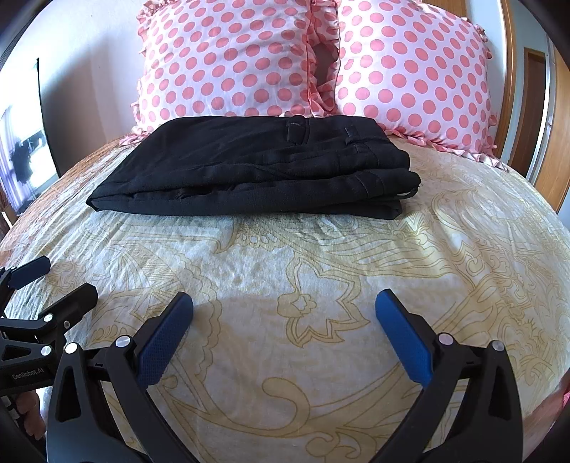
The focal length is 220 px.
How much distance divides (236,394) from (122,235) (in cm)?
15.9

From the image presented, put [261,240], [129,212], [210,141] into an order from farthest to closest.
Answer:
[210,141] > [129,212] > [261,240]

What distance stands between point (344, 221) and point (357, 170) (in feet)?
0.134

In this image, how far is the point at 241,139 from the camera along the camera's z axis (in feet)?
0.738

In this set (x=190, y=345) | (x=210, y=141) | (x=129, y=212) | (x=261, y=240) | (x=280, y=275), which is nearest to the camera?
(x=190, y=345)

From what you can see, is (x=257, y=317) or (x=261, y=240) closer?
(x=257, y=317)

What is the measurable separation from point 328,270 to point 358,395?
0.074 metres

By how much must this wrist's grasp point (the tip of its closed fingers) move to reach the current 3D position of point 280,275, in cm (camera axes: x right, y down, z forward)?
(-0.3, -1.1, -0.4)

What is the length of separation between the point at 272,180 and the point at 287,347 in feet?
0.378

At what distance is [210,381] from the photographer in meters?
0.079

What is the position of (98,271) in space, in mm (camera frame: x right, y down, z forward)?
(-143, 31, 123)

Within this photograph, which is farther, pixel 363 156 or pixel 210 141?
pixel 210 141

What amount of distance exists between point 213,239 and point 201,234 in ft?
0.038

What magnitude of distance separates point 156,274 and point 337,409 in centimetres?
12.8

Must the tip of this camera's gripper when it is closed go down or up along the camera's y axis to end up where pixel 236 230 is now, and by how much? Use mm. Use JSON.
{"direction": "up", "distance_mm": 37}

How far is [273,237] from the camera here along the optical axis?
0.490 feet

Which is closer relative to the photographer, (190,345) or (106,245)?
(190,345)

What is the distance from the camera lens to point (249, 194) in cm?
15.4

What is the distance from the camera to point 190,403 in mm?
69

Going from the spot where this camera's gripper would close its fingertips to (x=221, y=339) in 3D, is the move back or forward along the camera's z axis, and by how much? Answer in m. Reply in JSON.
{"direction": "back", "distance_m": 0.034}

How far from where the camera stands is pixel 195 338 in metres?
0.095

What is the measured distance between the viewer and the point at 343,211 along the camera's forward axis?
15.9cm

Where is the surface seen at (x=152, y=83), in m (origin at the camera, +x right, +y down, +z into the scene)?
(-0.303, -0.342, 0.351)

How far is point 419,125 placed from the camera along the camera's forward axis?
0.323 metres

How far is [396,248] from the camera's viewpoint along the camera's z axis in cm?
13.7

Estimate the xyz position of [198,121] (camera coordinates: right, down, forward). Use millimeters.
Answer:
(-135, -174, 299)

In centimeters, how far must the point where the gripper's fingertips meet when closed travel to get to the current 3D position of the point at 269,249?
2.9
